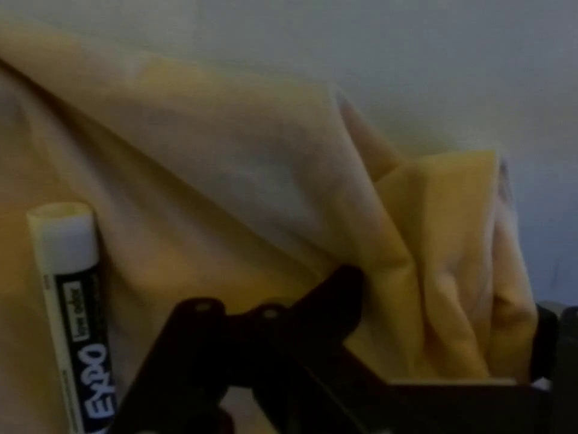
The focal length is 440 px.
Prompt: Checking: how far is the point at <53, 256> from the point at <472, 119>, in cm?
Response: 14.1cm

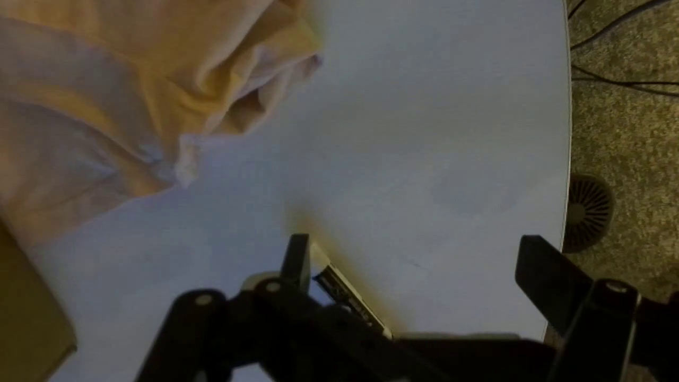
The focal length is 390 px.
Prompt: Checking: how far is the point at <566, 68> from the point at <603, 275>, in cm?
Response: 109.9cm

